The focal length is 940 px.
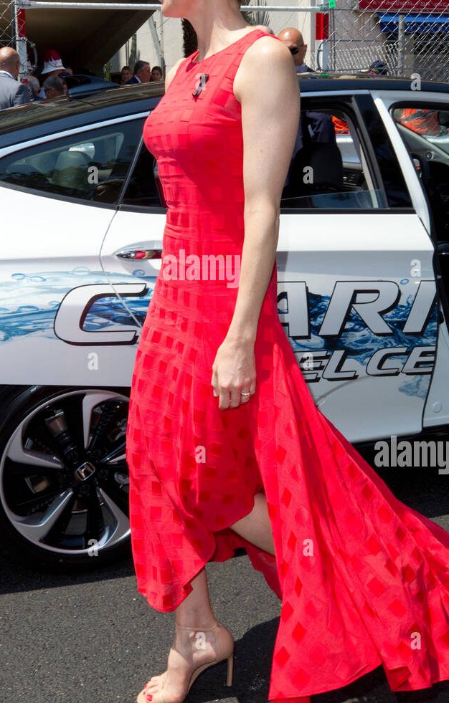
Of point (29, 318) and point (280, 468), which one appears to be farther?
point (29, 318)

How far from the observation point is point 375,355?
3128mm

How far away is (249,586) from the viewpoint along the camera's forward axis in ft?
9.81

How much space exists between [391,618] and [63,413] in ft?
4.13

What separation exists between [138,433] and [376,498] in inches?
22.6

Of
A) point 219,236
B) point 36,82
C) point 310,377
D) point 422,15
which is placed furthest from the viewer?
point 422,15

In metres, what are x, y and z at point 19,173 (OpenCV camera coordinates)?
(-0.64, -0.55, 2.88)

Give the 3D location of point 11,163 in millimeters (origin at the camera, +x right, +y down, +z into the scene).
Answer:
(-662, -586, 2884)

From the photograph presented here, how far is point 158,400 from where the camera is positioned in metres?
2.16

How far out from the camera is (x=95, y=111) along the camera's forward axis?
2985 millimetres

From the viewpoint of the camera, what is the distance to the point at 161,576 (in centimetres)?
222

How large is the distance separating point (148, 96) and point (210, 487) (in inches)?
58.5

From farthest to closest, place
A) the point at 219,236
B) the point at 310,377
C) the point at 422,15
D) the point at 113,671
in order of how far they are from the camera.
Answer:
the point at 422,15 → the point at 310,377 → the point at 113,671 → the point at 219,236

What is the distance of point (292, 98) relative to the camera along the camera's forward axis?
1900 millimetres

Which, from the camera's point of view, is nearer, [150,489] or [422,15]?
[150,489]

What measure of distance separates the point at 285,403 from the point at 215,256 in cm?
36

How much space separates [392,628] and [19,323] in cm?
134

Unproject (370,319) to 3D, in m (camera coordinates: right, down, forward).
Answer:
(0.48, -0.10, 3.10)

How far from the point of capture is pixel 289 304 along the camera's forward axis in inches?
118

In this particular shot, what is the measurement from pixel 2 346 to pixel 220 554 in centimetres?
88

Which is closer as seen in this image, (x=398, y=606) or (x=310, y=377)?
(x=398, y=606)

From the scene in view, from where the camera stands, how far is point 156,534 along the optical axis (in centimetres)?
221

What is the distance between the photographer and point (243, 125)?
1889mm
